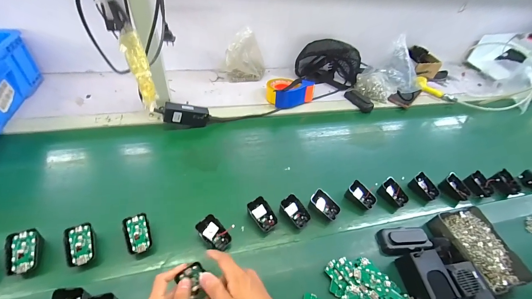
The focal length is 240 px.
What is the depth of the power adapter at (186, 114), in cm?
67.5
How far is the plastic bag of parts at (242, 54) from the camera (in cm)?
84.8
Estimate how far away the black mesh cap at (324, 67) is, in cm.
94.1
